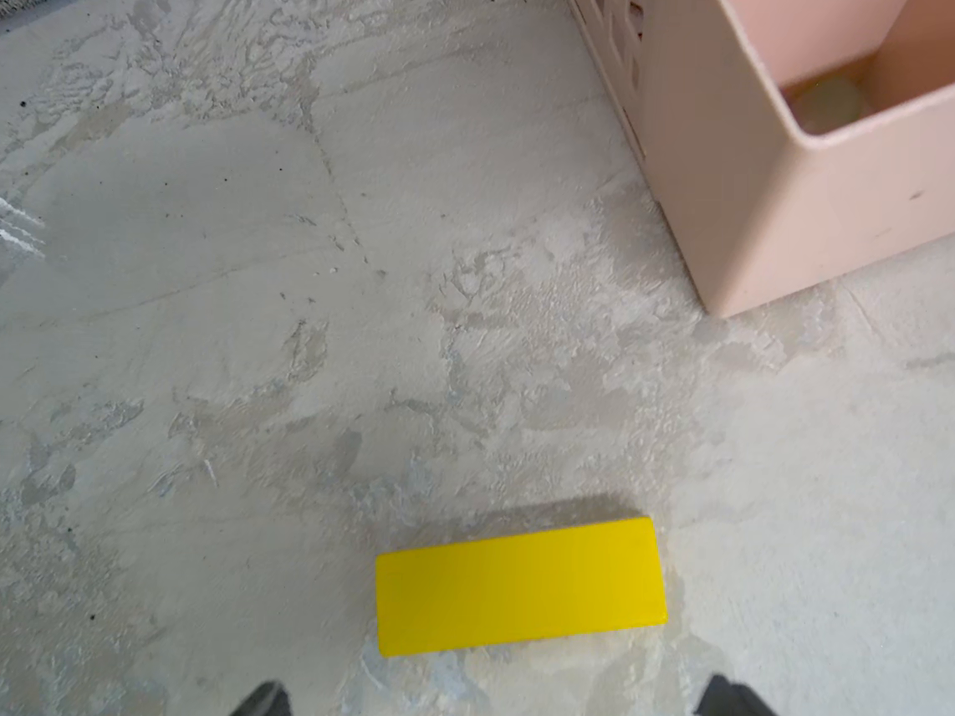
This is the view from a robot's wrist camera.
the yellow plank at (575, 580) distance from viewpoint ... 17.3 cm
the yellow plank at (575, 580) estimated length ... 9.0 cm
